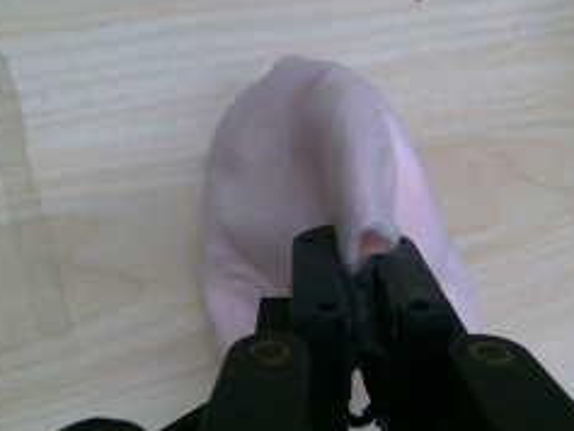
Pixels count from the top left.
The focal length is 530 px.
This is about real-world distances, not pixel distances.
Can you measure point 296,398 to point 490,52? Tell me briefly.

Somewhere around 15.5 centimeters.

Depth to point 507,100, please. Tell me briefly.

The depth is 17.8 centimeters.

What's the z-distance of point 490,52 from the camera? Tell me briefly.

The camera is 17.9 centimeters from point 490,52.

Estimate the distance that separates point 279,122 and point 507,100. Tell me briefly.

About 8.9 centimeters, straight-line.

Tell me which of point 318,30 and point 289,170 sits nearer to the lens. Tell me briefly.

Point 289,170, it seems.

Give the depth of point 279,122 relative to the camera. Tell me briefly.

13.4 centimeters or so.

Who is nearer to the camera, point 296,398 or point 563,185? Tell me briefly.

Point 296,398 is nearer.

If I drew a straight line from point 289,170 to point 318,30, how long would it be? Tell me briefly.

approx 6.3 centimeters

